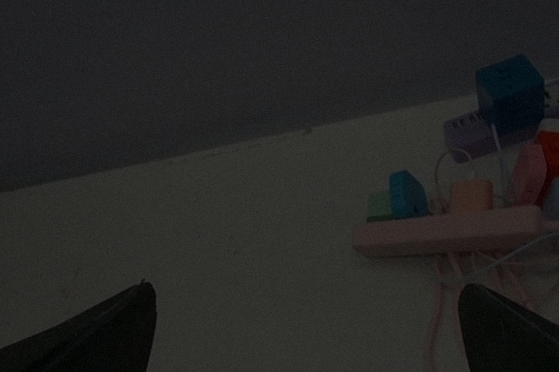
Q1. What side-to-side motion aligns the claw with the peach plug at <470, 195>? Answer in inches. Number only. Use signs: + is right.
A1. 6.4

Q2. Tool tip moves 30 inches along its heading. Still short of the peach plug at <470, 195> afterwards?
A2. nope

